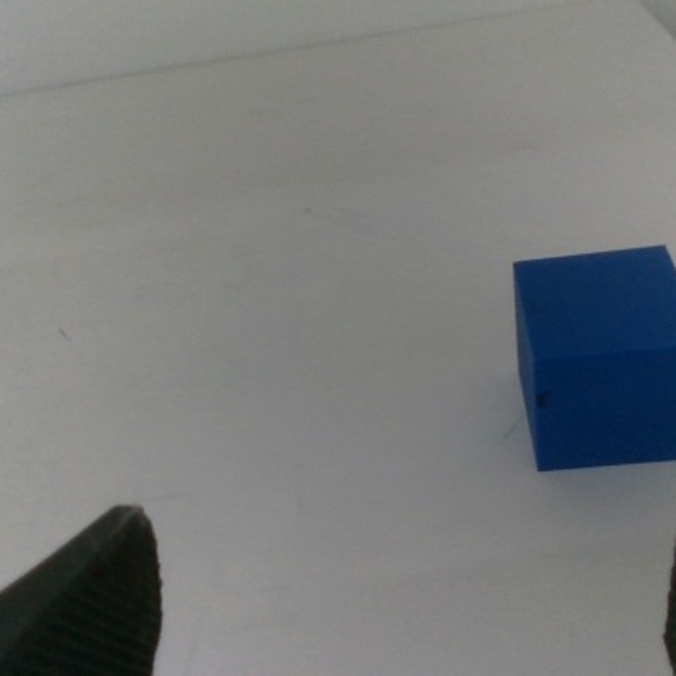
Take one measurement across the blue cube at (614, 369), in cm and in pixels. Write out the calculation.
Real size ≈ 6.9 cm
Edge pixels: (604, 252), (622, 463)
Size in the image = √((622 - 604)² + (463 - 252)²) = 212 px
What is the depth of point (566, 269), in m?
0.28
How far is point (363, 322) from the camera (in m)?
0.36
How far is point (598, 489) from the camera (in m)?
0.28
